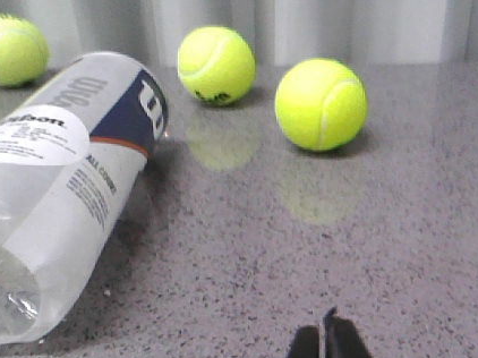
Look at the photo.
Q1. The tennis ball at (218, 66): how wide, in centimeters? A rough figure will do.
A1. 7 centimeters

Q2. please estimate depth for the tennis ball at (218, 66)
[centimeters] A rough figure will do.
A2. 48 centimeters

